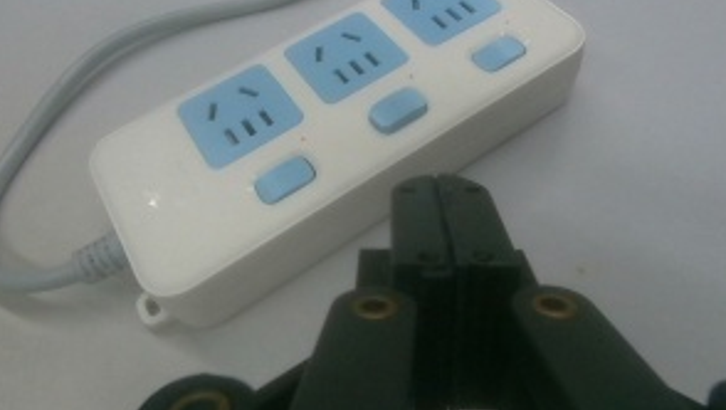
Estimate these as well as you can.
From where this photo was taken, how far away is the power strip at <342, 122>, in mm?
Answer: Its depth is about 174 mm.
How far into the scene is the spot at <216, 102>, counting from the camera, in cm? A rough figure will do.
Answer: Roughly 19 cm from the viewpoint.
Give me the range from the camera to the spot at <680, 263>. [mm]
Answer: Approximately 167 mm.
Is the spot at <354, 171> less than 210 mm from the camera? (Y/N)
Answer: Y
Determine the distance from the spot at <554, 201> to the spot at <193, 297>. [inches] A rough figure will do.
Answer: Close to 5 in.
